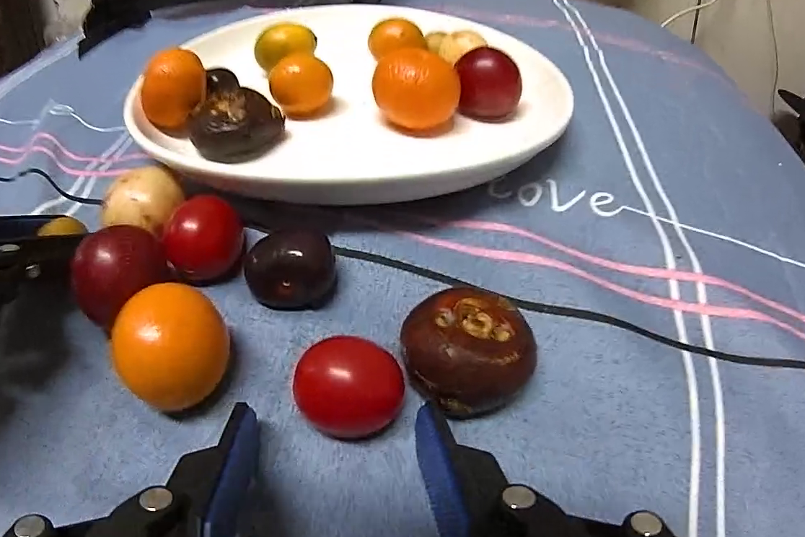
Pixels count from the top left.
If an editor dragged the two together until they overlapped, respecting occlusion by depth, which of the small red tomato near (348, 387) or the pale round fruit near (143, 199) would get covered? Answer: The pale round fruit
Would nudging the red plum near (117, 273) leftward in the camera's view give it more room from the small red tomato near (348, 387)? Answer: Yes
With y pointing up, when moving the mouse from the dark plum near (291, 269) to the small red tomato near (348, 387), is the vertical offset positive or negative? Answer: Negative
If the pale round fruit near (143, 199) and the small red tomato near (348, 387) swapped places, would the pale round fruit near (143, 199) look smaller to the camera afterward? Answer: No
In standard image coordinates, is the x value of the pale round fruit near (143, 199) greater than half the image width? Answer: No
